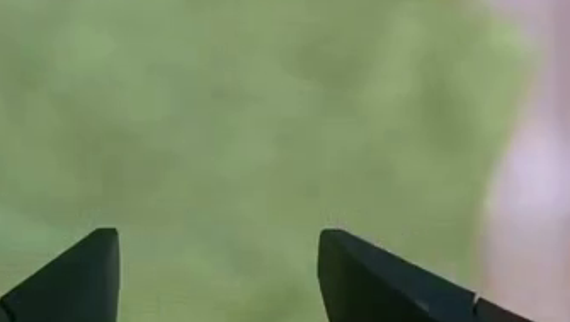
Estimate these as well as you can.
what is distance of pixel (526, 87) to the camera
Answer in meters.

Approx. 0.225m

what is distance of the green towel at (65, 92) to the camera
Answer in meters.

Approx. 0.151m

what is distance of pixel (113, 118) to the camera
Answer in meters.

Approx. 0.157m

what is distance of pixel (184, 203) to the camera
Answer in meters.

Approx. 0.165m

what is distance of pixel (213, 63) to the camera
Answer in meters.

Approx. 0.172m

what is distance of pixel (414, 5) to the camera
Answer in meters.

Approx. 0.206m

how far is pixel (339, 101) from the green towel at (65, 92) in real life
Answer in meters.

Approx. 0.089m

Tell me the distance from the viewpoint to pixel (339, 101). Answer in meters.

Approx. 0.190m

